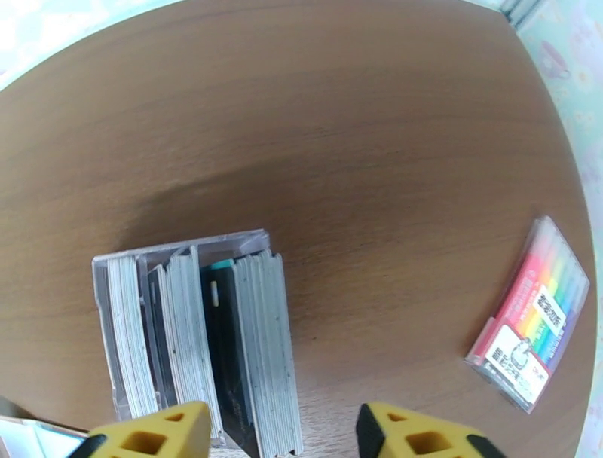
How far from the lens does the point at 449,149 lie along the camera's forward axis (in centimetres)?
21.2

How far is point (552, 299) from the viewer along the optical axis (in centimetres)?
19.1

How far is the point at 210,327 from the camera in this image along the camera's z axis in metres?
0.138

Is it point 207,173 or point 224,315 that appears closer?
point 224,315

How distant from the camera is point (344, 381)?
19.6 cm

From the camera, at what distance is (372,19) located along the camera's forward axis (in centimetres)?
22.1

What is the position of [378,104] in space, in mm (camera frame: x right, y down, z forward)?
(61, -108, 212)

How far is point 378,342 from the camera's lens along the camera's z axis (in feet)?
0.652

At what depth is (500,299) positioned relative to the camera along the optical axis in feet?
0.671

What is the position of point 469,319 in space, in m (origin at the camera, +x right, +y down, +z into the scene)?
(0.127, 0.050, 0.203)

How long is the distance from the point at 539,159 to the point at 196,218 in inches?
11.82

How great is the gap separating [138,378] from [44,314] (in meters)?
0.131

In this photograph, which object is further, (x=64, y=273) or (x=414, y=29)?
(x=414, y=29)

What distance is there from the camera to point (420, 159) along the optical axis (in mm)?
210

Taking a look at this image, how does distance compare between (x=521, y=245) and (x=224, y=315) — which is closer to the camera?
(x=224, y=315)

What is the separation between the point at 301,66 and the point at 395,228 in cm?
14.0

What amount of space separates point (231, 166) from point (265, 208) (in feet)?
0.122
